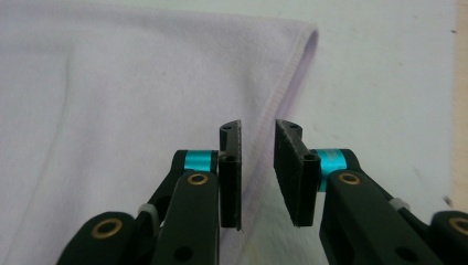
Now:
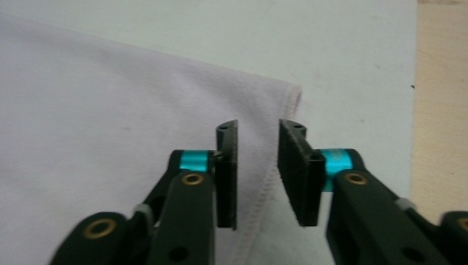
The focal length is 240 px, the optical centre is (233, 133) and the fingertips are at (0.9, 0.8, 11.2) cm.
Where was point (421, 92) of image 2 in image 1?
[462, 39]
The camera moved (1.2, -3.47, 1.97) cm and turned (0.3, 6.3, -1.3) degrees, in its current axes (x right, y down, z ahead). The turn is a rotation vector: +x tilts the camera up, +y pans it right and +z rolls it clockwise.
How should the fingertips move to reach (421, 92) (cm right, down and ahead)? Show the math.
Same point in image 1: (462, 39)
Lens distortion: small
Corrected for the turn = (462, 39) rotated by (-0.3, -6.3, 1.3) degrees = (418, 53)
Shift in y = 53 - 92 = -39 px
Pixels from centre = 53 - 133 = -80 px
Depth = (focal length * move down - pixels from centre * move ahead) / shift = (240 * (-3.47) - (-80) * 1.97) / (-39) = (-832.8 - (-157.6)) / (-39) = -675.2 / (-39) = 17.3 cm
Right of the camera ~ 13.7 cm
Down from the camera ~ -3.0 cm
Offset = (right, down, depth) - fingertips = (13.7, -3.0, 17.3) - (0.9, 0.8, 11.2) = (12.8, -3.8, 6.1) cm
Would closing now pinch that exact spot? no
